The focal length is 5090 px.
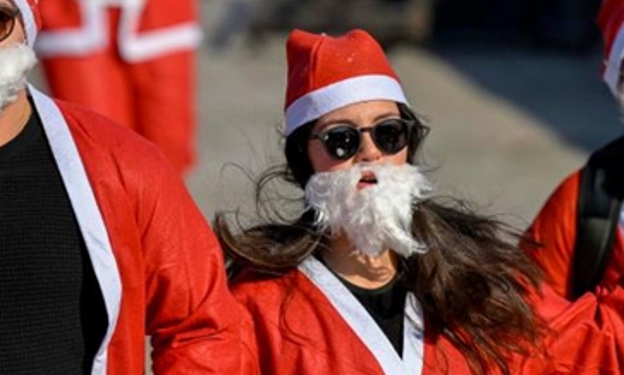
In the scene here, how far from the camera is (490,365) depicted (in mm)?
8713

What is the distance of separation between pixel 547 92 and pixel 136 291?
1843cm

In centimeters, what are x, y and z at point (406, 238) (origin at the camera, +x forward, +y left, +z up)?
(862, -16, -9)

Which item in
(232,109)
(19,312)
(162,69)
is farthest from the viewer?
(232,109)

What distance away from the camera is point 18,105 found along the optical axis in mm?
8551

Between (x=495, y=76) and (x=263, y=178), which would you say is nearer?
(x=263, y=178)

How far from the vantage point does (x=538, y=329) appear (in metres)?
8.86

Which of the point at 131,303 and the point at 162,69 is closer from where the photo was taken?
the point at 131,303

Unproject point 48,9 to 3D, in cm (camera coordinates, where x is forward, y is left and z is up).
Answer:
(1725, 89, 60)

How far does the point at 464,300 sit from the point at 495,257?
27 centimetres

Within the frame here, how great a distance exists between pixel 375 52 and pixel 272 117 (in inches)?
671

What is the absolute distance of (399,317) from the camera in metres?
8.79

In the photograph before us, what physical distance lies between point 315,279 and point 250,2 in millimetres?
23222

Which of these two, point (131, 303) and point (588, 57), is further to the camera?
point (588, 57)

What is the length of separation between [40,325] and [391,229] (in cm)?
64

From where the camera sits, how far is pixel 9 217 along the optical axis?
8400 millimetres

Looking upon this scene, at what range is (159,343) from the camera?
8.65 meters

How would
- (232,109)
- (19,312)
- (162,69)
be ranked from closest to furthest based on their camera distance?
(19,312), (162,69), (232,109)

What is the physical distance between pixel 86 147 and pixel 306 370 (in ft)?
1.75

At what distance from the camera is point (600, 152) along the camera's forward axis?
33.4 ft

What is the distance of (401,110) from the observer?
29.1 feet

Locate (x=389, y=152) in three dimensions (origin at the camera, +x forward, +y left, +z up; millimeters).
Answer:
(8793, -134, 61)

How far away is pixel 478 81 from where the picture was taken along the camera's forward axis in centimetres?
2738
